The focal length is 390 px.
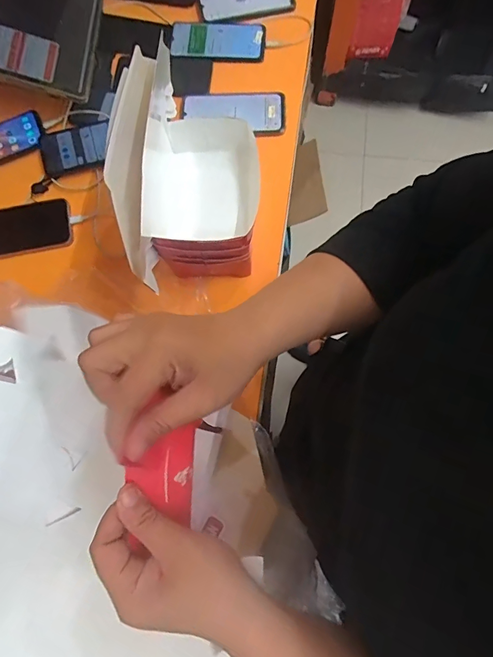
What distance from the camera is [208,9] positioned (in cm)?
69.5

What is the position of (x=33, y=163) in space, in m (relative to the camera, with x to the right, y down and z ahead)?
(-0.333, -0.257, 0.611)

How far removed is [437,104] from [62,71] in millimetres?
1394

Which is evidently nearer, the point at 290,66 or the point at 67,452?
the point at 67,452

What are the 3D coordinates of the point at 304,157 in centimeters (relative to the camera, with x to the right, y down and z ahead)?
(15.3, -45.5, 104.1)

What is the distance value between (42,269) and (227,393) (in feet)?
1.50

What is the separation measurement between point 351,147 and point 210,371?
1.62m

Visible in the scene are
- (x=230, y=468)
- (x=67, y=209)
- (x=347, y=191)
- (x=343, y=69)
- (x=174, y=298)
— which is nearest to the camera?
(x=230, y=468)

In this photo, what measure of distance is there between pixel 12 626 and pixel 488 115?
1.90 meters

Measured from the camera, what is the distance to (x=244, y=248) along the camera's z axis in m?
0.48

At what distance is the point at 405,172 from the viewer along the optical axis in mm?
1609

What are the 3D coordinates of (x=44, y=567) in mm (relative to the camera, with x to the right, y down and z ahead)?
(-208, 246, 402)

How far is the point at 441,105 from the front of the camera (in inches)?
57.74

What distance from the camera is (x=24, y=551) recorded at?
0.41 meters

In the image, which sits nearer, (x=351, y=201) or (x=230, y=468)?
(x=230, y=468)

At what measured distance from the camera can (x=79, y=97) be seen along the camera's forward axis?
588 millimetres

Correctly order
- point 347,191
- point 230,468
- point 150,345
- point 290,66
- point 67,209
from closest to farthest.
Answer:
point 150,345
point 230,468
point 67,209
point 290,66
point 347,191

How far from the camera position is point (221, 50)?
2.173ft

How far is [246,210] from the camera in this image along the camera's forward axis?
0.58m

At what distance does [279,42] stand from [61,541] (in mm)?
798

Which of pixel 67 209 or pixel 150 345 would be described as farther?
pixel 67 209

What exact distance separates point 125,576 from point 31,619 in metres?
0.23

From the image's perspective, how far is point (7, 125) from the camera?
63.8 centimetres
